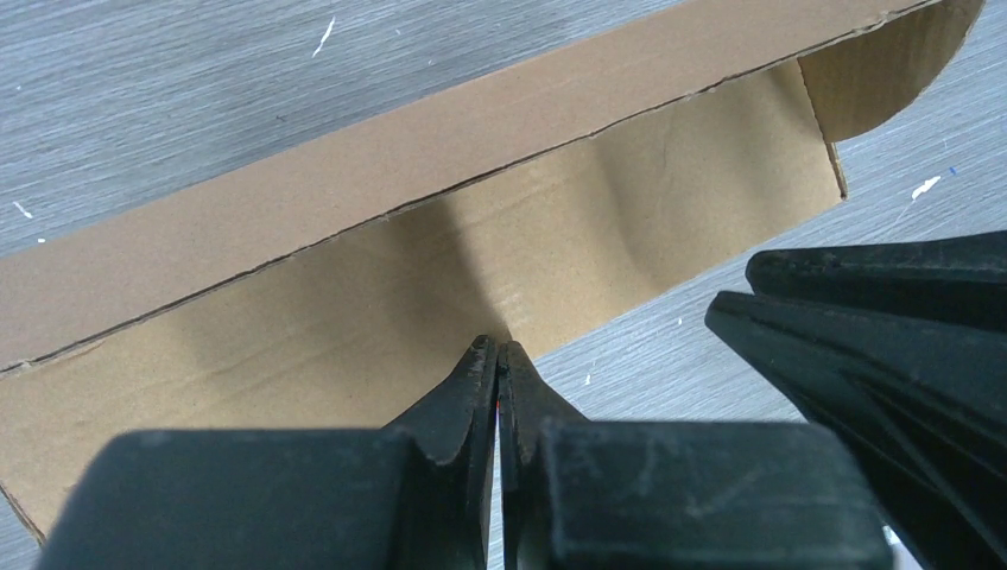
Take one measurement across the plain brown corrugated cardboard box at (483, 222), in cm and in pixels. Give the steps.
Real span ≈ 7.7 cm
Edge pixels: (435, 95), (533, 354)
Apparent span = √((533 − 435)² + (354 − 95)²) = 277 px
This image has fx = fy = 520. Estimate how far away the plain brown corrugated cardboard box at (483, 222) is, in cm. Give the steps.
Distance from the camera = focal length × real span ÷ apparent span = 520 × 7.7 ÷ 277 = 14.5 cm
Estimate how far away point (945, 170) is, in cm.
40.0
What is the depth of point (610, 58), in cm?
12.1
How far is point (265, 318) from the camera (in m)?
0.136
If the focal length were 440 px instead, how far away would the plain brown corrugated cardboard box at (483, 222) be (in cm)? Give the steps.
Distance from the camera = focal length × real span ÷ apparent span = 440 × 7.7 ÷ 277 = 12.2 cm
